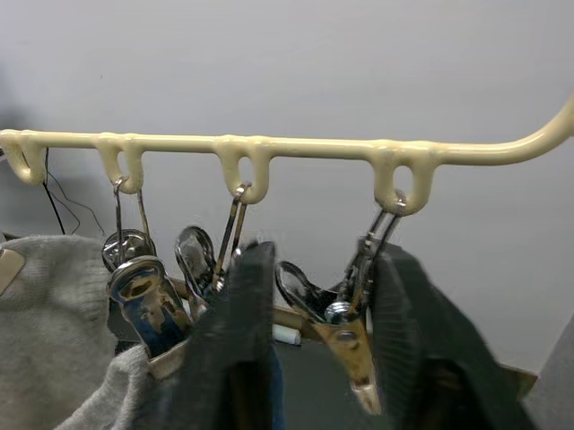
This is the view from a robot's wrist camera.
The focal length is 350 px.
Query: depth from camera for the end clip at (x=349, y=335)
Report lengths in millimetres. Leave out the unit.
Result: 99
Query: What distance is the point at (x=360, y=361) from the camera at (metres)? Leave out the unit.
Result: 0.103
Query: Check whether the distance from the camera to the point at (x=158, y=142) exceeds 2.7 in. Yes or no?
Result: Yes.
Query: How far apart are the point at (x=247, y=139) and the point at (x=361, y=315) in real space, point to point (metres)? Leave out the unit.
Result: 0.062
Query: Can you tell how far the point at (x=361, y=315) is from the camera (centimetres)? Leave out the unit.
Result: 9.3
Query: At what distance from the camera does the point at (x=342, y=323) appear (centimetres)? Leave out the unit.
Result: 9.8
